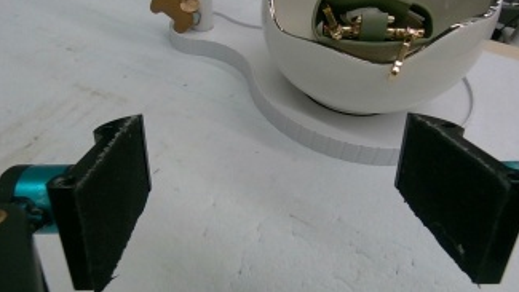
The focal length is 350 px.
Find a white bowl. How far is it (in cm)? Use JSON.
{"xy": [348, 82], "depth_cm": 18.6}
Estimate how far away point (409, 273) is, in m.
0.167
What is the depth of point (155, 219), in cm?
18.2
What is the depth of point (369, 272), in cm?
16.7
